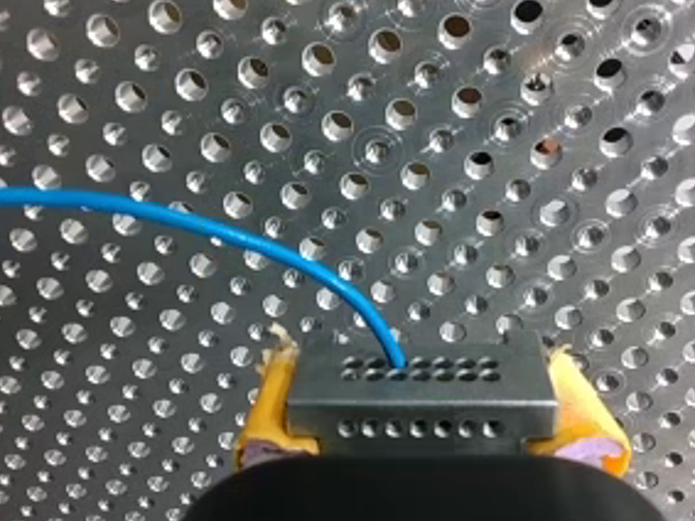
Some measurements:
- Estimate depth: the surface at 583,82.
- 8.1 inches
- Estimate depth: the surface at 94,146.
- 9.6 inches
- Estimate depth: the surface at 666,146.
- 8.2 inches
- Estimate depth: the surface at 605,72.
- 8.0 inches
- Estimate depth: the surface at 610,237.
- 8.9 inches
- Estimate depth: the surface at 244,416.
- 11.7 inches
